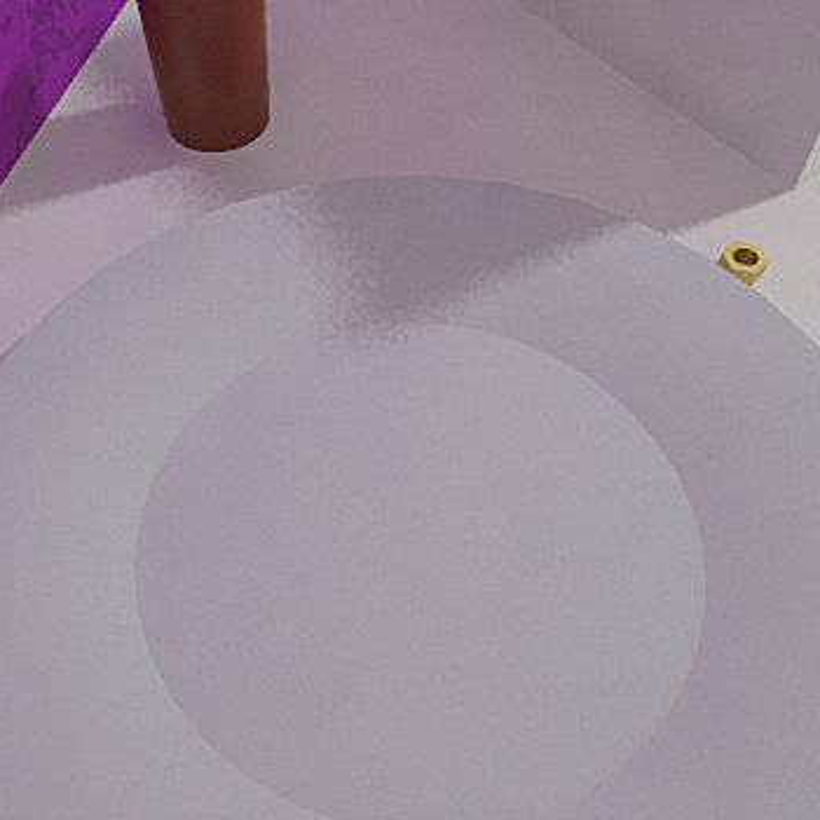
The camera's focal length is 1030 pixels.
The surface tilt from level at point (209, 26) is 88 degrees.
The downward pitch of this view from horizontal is 55 degrees.
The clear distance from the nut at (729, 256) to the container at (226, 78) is 0.169 meters.
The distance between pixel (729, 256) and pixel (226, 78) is 0.179 meters.
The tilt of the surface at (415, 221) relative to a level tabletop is 7 degrees.
